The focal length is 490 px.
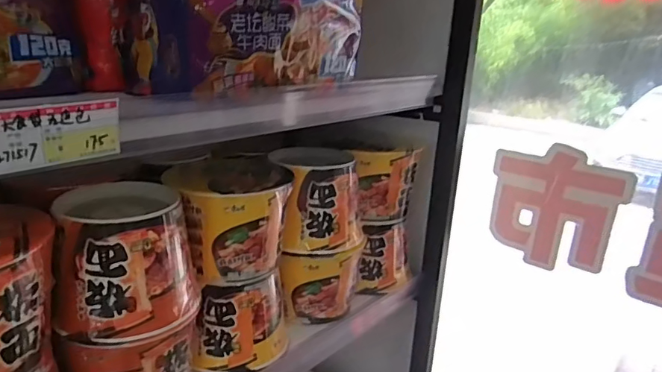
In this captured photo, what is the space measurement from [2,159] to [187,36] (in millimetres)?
181

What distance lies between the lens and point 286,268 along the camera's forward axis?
60.6 cm

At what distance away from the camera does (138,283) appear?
15.81 inches

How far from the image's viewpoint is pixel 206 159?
616mm

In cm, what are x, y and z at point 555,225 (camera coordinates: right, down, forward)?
(38.6, 7.0, 89.7)

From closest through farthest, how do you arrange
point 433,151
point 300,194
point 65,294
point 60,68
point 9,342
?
1. point 9,342
2. point 65,294
3. point 60,68
4. point 300,194
5. point 433,151

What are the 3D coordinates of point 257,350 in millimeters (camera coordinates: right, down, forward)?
(-86, 190, 554)

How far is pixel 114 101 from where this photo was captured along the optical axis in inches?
12.90

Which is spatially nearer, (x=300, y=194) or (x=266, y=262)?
(x=266, y=262)

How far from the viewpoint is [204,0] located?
39.2 centimetres

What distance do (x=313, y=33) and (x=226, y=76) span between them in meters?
0.107

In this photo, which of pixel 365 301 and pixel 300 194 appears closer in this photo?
pixel 300 194

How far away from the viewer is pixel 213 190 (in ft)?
1.594

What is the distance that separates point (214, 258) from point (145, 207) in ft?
0.296

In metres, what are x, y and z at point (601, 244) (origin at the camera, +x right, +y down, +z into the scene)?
(0.445, 0.099, 0.865)

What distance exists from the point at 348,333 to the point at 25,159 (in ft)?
1.643

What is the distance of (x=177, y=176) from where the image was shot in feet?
1.716

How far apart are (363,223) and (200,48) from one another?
38.4cm

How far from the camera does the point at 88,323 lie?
39.9 cm

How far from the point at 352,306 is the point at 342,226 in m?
0.136

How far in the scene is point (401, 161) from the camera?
27.57 inches

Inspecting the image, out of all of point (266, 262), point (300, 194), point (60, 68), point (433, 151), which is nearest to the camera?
point (60, 68)

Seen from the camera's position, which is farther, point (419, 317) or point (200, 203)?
point (419, 317)
